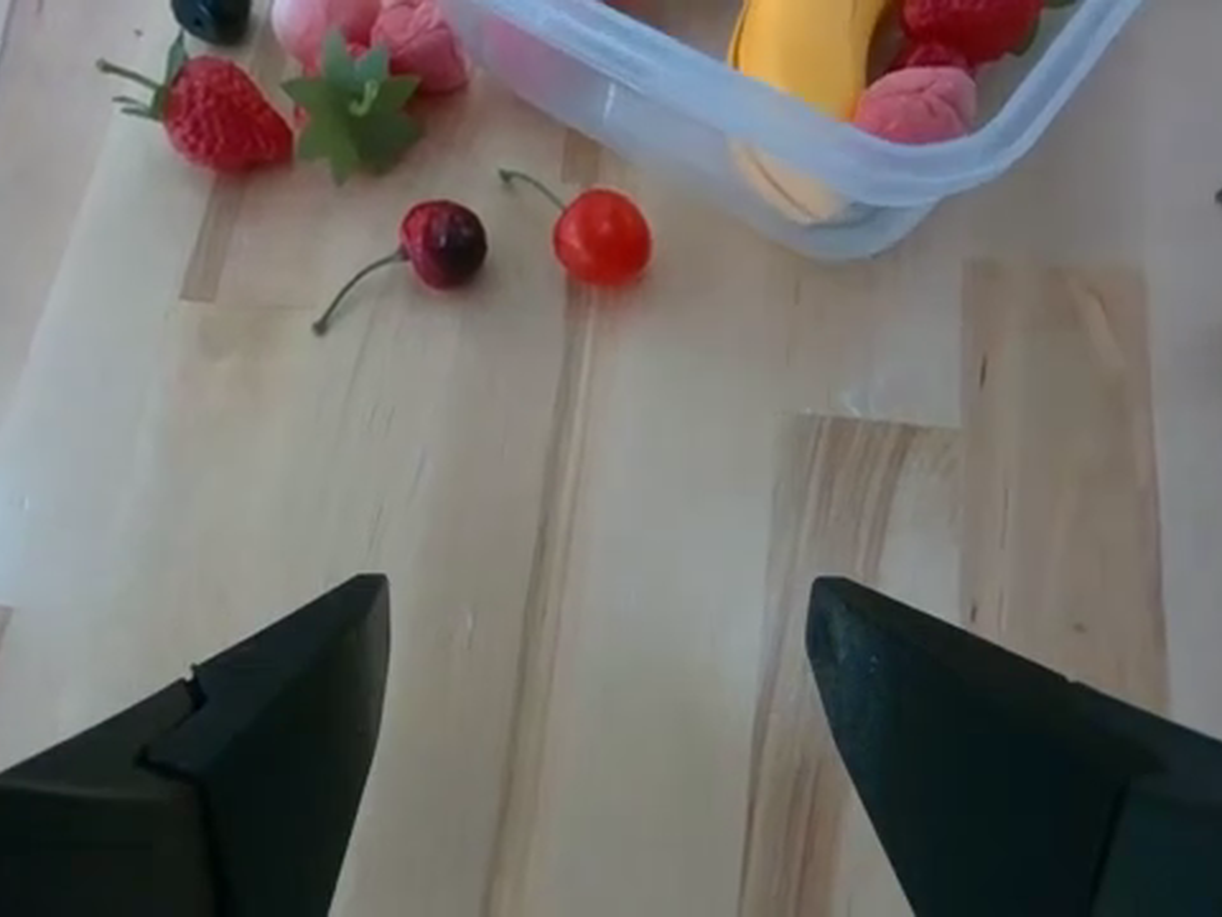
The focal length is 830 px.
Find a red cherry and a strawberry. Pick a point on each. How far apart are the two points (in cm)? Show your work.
Red cherry: at (602, 235), depth ≈ 21.1 cm
Strawberry: at (217, 115), depth ≈ 23.5 cm
Offset across the image ≈ 11.6 cm
Depth offset = 23.5 − 21.1 = 2.4 cm
Straight-line distance = √(offset across the image² + depth offset²) = √(11.6² + 2.4²) = 11.8 cm
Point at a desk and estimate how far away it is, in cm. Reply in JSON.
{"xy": [472, 640], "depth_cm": 20.3}
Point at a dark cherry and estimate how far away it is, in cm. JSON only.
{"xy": [446, 243], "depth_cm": 21.8}
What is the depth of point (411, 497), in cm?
21.6
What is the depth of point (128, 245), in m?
0.253
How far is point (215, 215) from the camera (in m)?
0.251
